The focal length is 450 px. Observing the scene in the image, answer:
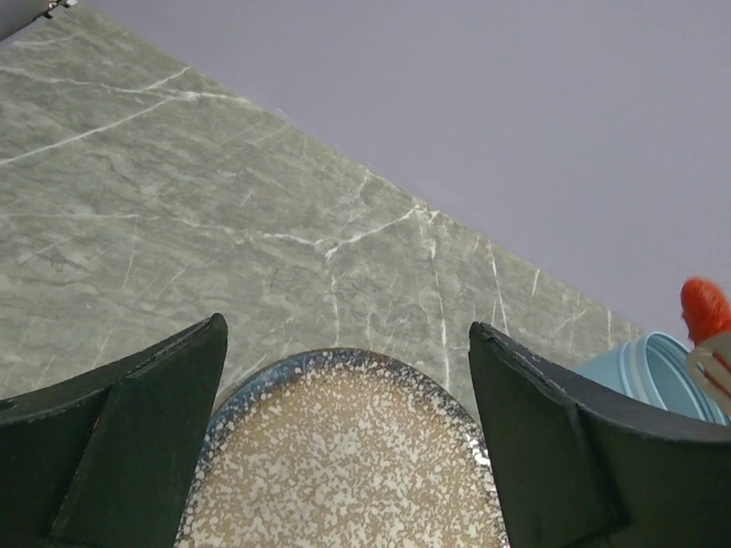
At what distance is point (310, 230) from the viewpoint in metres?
0.44

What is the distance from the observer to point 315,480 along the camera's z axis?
30.9cm

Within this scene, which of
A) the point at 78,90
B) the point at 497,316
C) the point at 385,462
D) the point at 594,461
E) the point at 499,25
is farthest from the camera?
the point at 497,316

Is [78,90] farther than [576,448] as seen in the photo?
Yes

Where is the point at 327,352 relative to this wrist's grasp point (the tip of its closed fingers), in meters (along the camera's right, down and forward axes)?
(-0.023, 0.042, 0.205)

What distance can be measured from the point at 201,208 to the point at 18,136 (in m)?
0.14

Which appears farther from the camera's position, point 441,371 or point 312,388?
point 441,371

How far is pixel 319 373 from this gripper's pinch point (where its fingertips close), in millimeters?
209

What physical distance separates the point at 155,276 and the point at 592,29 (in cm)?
43.9

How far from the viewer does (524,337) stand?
532 millimetres

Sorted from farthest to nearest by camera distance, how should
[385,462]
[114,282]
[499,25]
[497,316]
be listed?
[497,316] > [499,25] > [385,462] > [114,282]

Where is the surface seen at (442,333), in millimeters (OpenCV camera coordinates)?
(81, 59, 463)

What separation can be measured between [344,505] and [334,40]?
1.385 feet

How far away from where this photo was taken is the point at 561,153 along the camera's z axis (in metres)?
0.51

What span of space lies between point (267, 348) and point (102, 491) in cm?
27.3

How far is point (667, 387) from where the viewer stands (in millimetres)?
399

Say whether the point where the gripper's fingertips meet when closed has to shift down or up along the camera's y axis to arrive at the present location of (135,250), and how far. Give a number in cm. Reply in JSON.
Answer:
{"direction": "up", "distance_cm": 3.8}

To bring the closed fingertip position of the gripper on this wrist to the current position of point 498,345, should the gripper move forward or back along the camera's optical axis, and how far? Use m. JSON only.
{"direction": "back", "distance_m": 0.029}

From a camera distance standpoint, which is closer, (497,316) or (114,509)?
(114,509)

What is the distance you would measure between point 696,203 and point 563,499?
1.936 feet

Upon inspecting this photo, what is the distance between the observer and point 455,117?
1.611 ft

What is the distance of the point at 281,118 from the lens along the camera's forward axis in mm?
508

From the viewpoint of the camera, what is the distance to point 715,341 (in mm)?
280

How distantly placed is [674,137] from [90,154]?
56.7cm

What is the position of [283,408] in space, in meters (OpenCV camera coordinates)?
(-0.058, 0.095, 0.323)

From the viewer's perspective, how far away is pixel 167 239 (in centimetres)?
35.6

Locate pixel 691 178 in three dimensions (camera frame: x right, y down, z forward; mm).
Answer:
(373, -112, 504)
